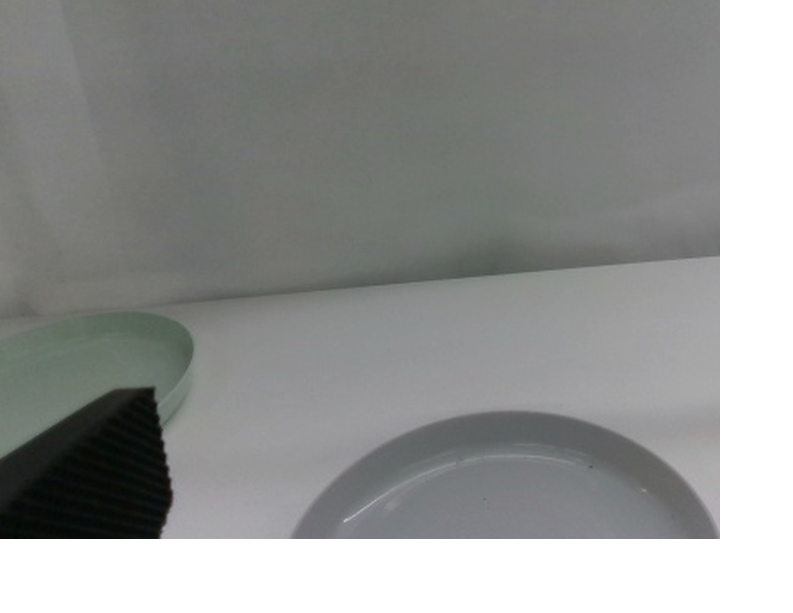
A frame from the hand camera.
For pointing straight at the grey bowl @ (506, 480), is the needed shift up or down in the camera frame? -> down
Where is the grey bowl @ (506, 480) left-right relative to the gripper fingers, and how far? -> right by 0.02 metres
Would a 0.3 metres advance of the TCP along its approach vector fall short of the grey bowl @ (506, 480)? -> no
